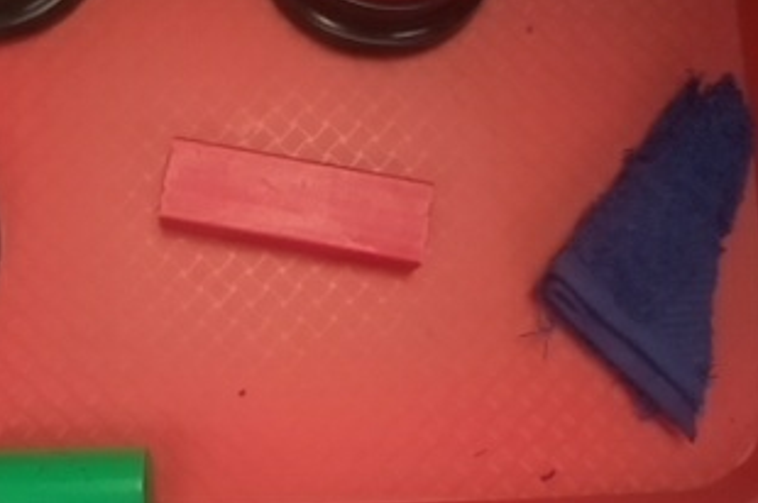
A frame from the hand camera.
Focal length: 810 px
In a mirrored copy of the camera image, which side of the red block at [299, 203] would the green cylinder at [50, 492] appear on: left or right?
A. right
B. left
A
Coming at the red block at [299, 203] from the side opposite the green cylinder at [50, 492]: is that the left or right in the camera image?
A. left
B. right
B
Pulling a blind down over this picture from the top, which disappears first: the green cylinder at [50, 492] or the red block at [299, 203]?
A. the green cylinder
B. the red block
B
